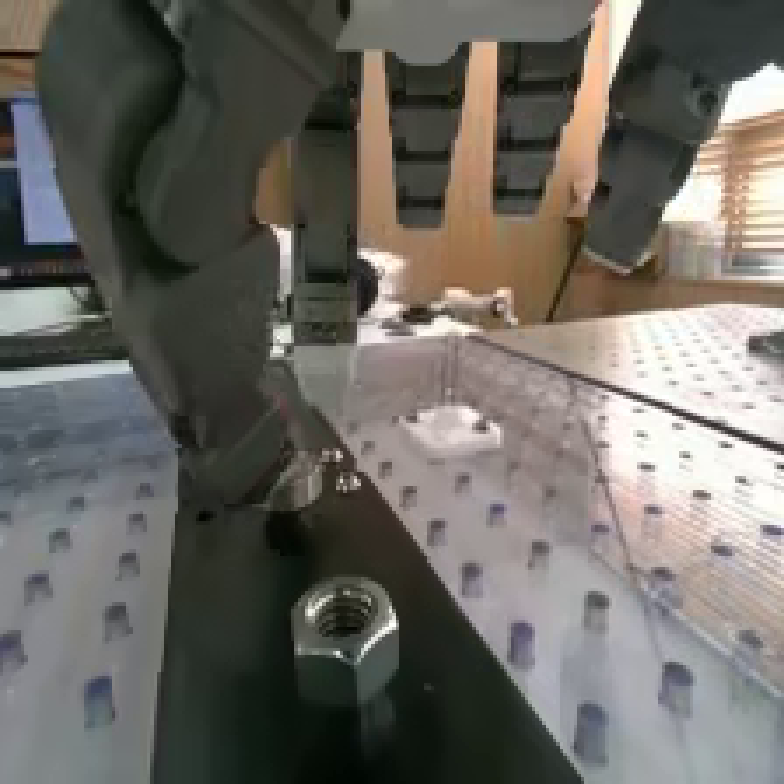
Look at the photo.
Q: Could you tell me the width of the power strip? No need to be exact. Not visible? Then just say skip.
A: skip
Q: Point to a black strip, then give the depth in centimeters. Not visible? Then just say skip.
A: x=439, y=701, 9 centimeters
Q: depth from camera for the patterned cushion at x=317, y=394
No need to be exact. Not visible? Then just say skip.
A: skip
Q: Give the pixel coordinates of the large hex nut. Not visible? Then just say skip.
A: x=344, y=645
